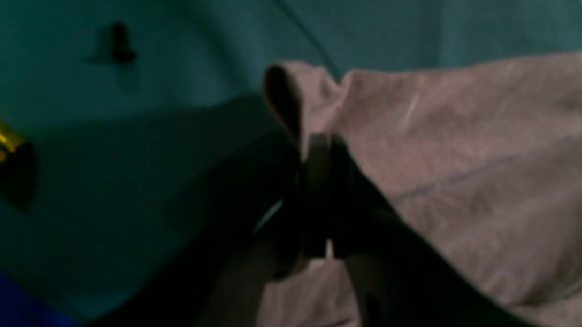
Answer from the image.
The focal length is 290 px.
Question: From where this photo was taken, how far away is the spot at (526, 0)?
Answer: 17.0 centimeters

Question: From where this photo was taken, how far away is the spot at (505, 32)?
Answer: 17.0 centimeters

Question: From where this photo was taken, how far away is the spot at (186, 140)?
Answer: 14.3 centimeters

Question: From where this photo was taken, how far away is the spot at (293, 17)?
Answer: 14.4 centimeters

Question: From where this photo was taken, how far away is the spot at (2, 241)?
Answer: 13.4 centimeters

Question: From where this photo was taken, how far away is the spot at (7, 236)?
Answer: 13.4 centimeters

